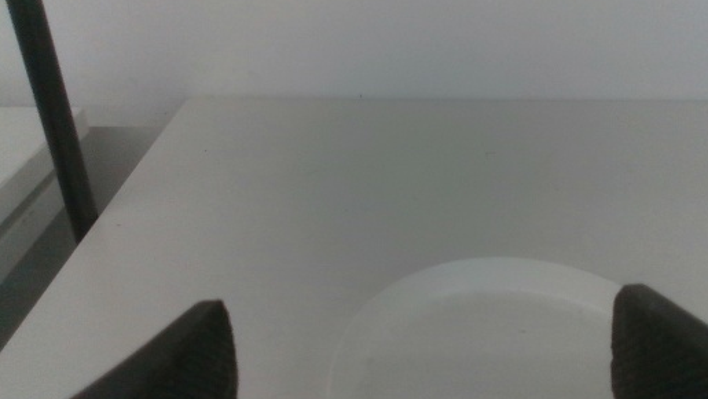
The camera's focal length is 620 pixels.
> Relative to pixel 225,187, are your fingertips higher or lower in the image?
The fingertips are lower in the image.
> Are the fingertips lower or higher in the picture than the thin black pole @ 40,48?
In the picture, the fingertips appear lower than the thin black pole @ 40,48.
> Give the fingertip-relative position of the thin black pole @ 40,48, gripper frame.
Shift 22.9 centimeters left, 0.2 centimeters up and 29.0 centimeters forward.
